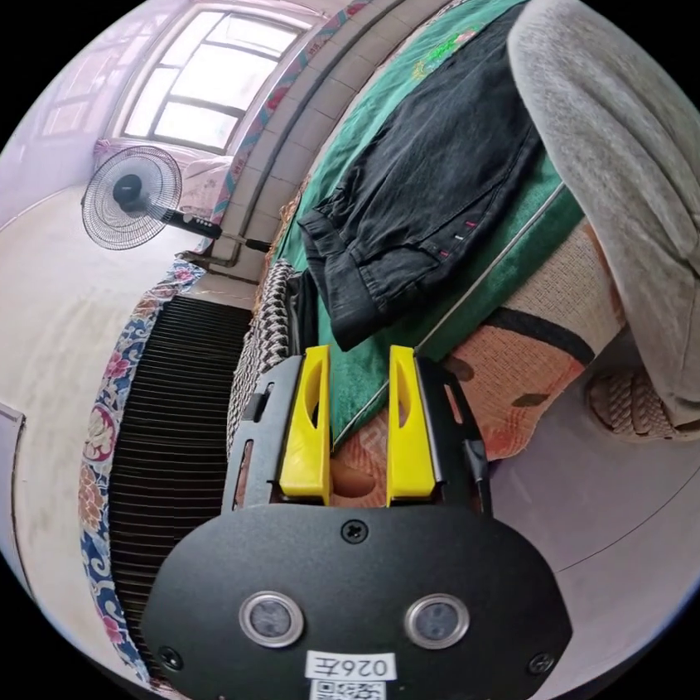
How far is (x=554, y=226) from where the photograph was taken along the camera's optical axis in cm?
16.1

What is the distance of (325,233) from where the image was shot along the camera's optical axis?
1.514ft

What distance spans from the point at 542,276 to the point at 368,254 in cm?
24.8

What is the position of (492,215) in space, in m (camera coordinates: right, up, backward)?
(0.159, 0.153, -0.208)

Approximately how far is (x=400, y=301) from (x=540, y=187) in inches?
8.66

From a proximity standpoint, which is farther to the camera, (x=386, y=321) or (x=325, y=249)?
(x=325, y=249)

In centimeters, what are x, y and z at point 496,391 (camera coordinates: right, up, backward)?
(17.6, -5.0, -24.4)

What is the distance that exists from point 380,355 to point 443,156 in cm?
33.0

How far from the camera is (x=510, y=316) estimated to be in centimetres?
21.6

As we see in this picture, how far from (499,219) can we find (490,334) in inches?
5.30

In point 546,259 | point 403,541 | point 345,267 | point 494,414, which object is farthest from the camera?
point 345,267

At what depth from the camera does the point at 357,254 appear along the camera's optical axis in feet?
1.184

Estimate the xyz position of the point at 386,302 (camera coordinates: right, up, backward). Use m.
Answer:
(0.044, 0.058, -0.280)

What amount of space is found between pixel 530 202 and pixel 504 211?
1.33 inches

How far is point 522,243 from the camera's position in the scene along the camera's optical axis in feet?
0.616

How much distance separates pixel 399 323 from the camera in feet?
1.070

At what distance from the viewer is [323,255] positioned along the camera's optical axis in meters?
0.425

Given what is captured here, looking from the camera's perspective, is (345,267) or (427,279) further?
(345,267)

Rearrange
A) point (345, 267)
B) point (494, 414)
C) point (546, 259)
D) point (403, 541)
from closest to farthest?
point (403, 541)
point (546, 259)
point (494, 414)
point (345, 267)

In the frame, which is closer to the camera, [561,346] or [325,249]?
[561,346]

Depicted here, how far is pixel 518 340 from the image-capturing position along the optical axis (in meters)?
0.216

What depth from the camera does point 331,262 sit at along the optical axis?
40.1cm

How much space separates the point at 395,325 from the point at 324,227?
0.987 ft
